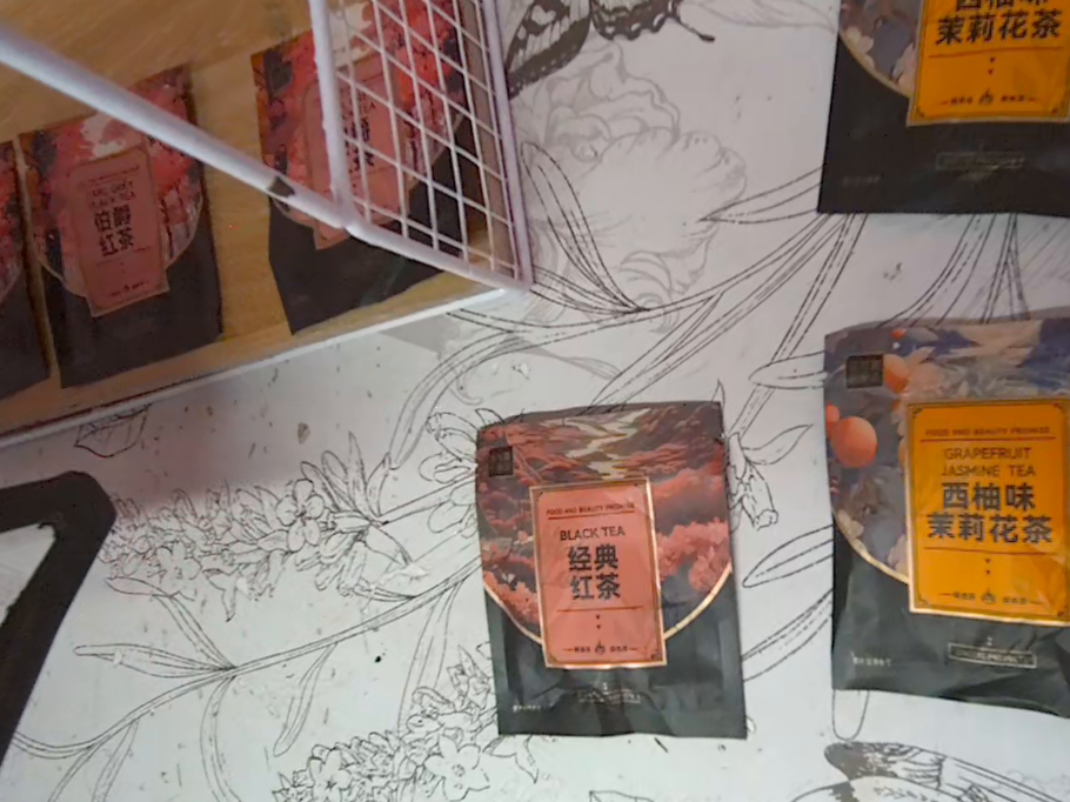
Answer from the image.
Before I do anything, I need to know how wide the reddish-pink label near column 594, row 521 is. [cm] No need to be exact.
Somewhere near 4 centimeters.

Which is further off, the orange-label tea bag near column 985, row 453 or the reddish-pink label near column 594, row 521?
It would be the reddish-pink label.

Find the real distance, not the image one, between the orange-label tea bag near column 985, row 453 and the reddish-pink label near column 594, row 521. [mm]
Looks like 107 millimeters.

